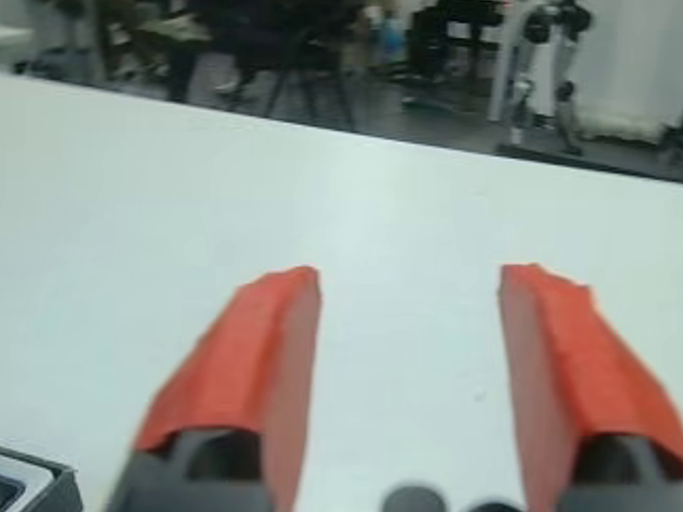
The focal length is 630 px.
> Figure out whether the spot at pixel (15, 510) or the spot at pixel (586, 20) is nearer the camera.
the spot at pixel (15, 510)
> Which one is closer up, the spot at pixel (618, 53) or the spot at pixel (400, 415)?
the spot at pixel (400, 415)
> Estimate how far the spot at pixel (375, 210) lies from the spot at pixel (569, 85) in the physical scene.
2922 millimetres
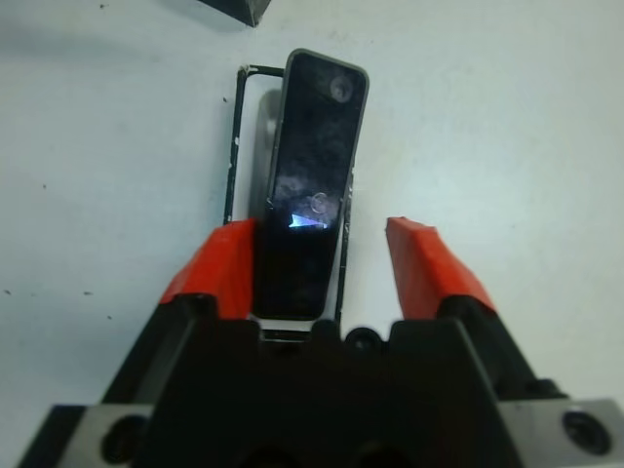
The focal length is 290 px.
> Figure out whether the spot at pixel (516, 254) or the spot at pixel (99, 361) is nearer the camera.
the spot at pixel (99, 361)
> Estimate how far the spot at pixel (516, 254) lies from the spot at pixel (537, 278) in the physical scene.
17 millimetres
